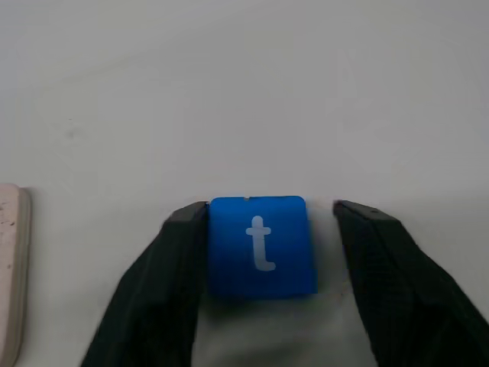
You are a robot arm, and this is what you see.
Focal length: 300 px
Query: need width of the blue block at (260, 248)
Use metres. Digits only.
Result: 0.031
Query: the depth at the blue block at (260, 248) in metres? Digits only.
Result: 0.091
